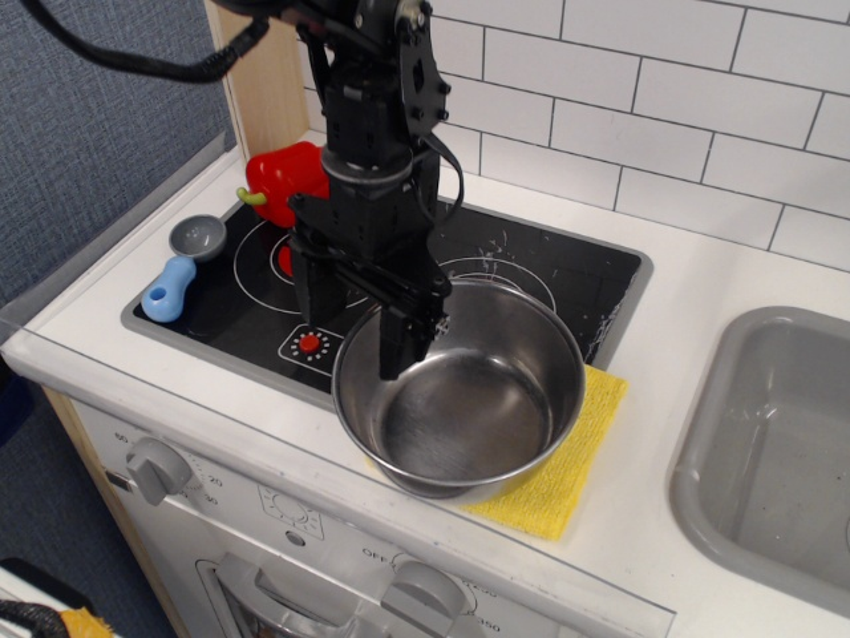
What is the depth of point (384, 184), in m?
0.34
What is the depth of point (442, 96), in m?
0.34
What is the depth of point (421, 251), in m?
0.37
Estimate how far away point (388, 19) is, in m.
0.28
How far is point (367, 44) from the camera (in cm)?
28.0
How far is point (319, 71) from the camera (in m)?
0.33
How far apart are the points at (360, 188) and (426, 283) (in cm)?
5.1
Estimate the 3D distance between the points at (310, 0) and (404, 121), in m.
0.08
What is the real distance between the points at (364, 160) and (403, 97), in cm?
3.5
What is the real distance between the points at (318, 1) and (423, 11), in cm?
5.9
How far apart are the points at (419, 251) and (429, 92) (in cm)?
7.4
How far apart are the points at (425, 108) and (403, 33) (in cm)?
4.5
